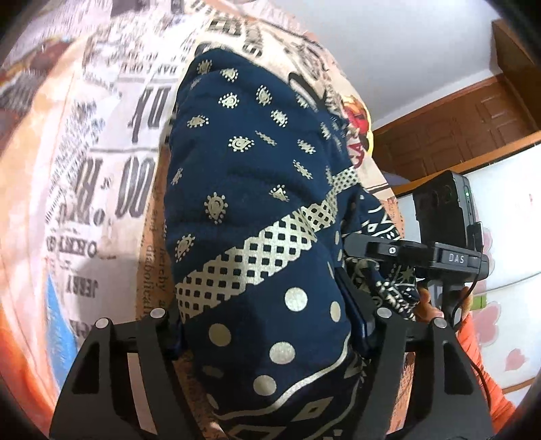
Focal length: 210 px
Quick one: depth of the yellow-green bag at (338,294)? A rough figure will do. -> not in frame
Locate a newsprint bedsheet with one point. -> (101,142)
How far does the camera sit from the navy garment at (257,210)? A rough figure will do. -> about 0.08 m
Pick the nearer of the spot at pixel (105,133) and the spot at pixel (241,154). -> the spot at pixel (241,154)
